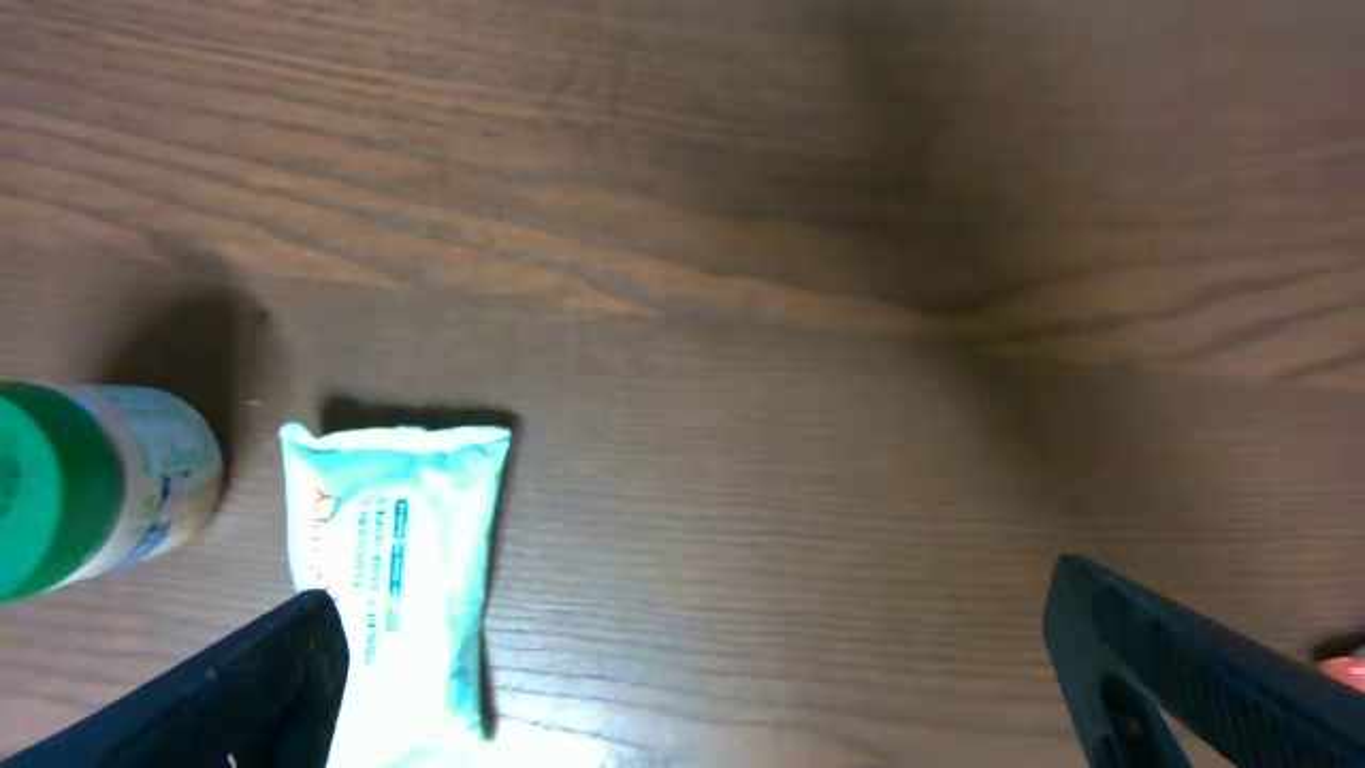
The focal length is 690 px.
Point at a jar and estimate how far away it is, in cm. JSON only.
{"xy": [111, 457], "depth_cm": 21.1}
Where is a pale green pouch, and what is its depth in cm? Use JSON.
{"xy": [391, 489], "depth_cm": 25.6}
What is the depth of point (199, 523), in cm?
26.6
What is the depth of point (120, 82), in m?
0.278
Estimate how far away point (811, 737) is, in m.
0.291
